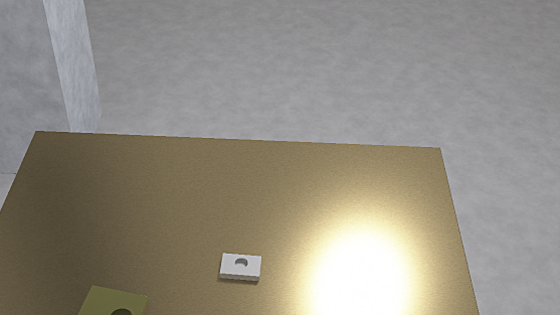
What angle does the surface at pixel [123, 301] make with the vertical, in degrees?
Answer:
approximately 90 degrees
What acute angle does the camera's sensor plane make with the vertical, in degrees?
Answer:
approximately 41 degrees
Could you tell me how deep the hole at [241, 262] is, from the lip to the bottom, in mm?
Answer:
approximately 8 millimeters
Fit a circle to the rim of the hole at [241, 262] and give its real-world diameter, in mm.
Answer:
approximately 23 millimeters
